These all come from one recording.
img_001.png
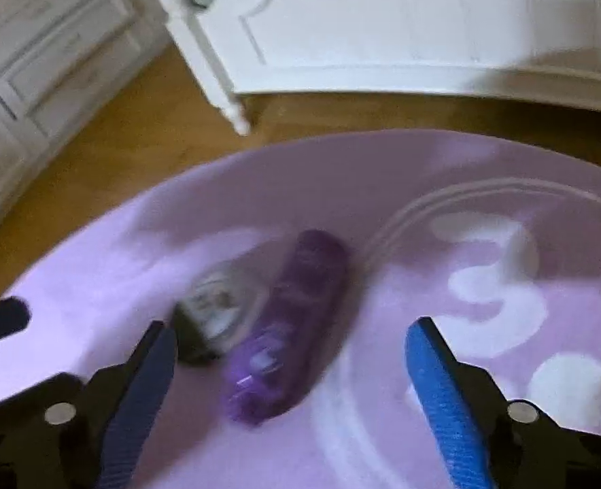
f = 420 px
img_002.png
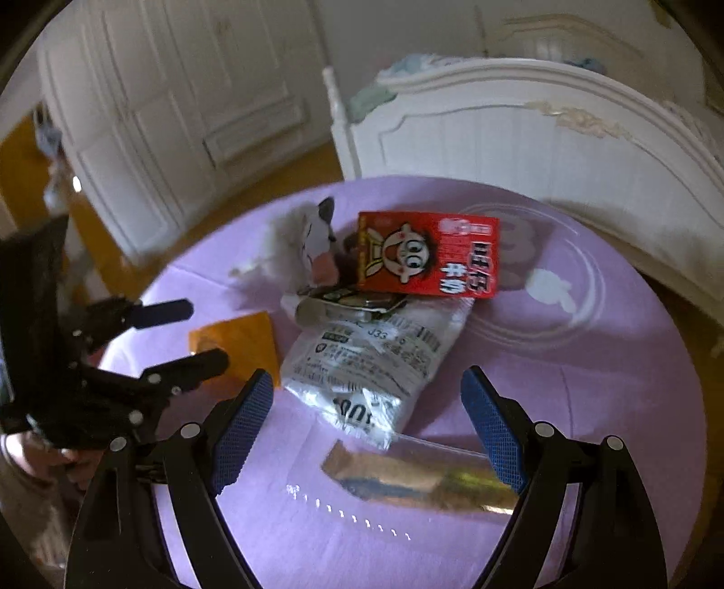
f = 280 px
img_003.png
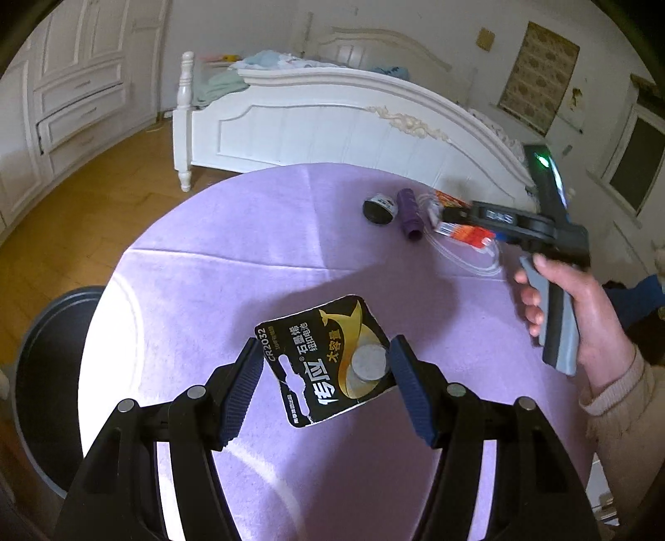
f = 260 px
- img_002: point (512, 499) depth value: 10 centimeters
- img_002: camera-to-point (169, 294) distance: 26 centimeters
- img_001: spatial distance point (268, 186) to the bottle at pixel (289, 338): 10 centimeters
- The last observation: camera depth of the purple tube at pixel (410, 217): 28 centimeters
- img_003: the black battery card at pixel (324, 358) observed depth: 13 centimeters
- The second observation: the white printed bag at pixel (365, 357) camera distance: 15 centimeters
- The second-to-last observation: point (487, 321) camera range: 18 centimeters
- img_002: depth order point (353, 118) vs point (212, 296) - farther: point (353, 118)
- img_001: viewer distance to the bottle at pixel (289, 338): 16 centimeters
